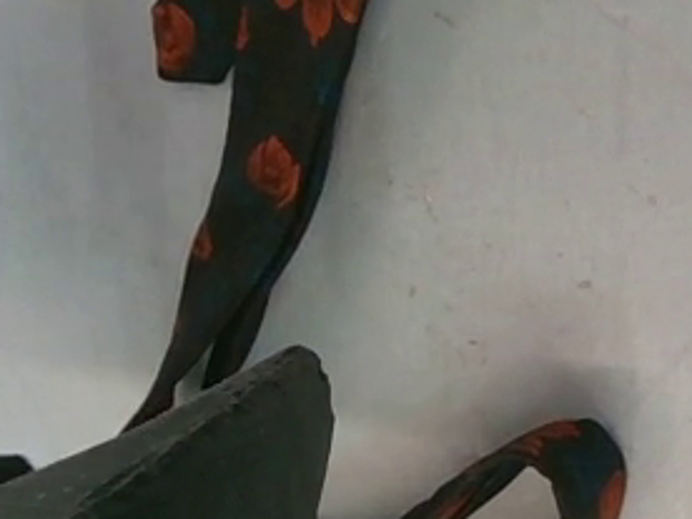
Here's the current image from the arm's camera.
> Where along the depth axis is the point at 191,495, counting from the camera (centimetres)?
11.3cm
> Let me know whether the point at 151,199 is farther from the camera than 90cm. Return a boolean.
false
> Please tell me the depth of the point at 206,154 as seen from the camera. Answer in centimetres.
39.3cm
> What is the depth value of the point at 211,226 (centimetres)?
37.8cm
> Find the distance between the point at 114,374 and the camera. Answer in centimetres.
43.8cm
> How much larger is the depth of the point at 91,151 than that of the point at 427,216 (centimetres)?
8.8cm
